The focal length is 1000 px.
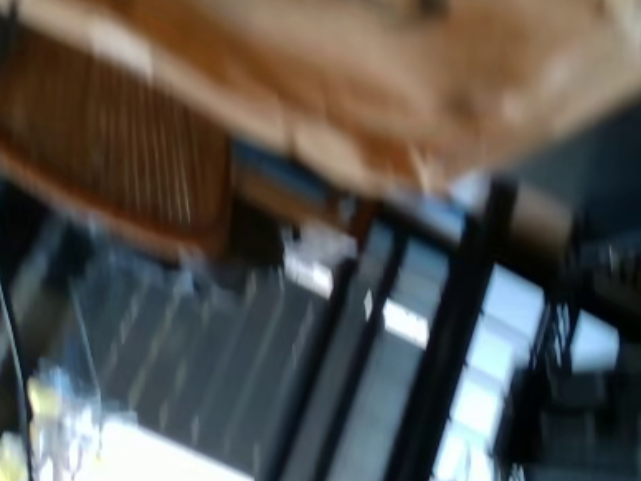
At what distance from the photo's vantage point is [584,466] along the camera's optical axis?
90.16 inches

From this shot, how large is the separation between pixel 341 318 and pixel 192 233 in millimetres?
1470

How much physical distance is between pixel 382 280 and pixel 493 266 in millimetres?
504

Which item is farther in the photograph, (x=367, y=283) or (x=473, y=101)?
(x=367, y=283)

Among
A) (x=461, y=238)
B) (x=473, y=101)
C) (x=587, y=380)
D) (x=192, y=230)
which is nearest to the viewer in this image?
(x=473, y=101)

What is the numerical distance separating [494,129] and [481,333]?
2478 millimetres

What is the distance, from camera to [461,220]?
10.199 ft

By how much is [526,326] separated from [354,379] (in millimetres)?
557

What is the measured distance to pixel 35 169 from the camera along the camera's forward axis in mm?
1668

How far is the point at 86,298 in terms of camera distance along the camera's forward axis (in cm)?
315.7

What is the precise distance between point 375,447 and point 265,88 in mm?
2675

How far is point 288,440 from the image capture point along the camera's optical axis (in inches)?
122.30

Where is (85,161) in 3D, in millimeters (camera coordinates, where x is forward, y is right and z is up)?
(1707, -404, 136)

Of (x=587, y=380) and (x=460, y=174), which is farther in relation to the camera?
(x=587, y=380)

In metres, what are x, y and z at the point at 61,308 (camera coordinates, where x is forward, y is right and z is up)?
(3.131, -0.809, -0.212)

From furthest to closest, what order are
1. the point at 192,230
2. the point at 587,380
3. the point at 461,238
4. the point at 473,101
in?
1. the point at 461,238
2. the point at 587,380
3. the point at 192,230
4. the point at 473,101

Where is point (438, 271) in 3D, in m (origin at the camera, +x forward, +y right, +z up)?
(3.321, 0.386, -0.102)

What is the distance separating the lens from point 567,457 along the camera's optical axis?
2.366 meters

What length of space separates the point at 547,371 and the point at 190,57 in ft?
6.884

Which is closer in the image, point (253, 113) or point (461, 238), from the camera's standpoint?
point (253, 113)

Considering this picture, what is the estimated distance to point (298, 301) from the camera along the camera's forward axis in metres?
3.411

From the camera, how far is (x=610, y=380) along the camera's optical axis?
232.3 centimetres

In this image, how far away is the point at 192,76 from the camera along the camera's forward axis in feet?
2.401
